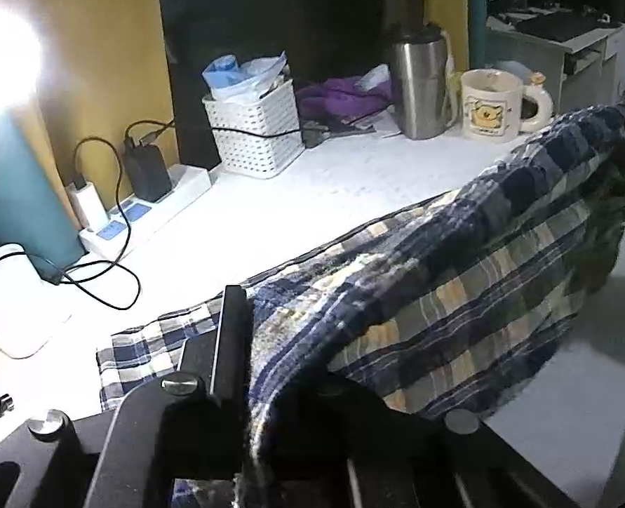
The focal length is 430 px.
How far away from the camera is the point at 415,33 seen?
19.76 inches

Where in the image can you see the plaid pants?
(452, 288)

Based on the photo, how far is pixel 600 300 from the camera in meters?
0.338

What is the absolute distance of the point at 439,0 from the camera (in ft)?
2.508

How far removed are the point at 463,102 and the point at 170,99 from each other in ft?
1.342

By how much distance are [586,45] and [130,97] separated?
128.4 centimetres

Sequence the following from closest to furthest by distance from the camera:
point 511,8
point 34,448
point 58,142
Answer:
point 34,448 < point 58,142 < point 511,8

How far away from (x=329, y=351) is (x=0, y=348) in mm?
436

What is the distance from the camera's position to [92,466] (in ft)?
0.213

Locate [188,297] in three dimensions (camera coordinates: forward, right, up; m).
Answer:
(0.427, -0.125, -0.046)

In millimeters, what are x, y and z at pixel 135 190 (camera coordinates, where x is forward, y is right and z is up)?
(522, -230, 79)

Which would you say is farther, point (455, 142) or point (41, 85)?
point (455, 142)

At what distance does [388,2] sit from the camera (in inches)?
32.16

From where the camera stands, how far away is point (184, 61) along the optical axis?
0.522m

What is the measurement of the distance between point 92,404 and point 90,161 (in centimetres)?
29.7

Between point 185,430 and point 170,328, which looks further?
point 170,328

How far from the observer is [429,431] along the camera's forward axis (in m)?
0.074

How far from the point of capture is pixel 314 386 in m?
0.084
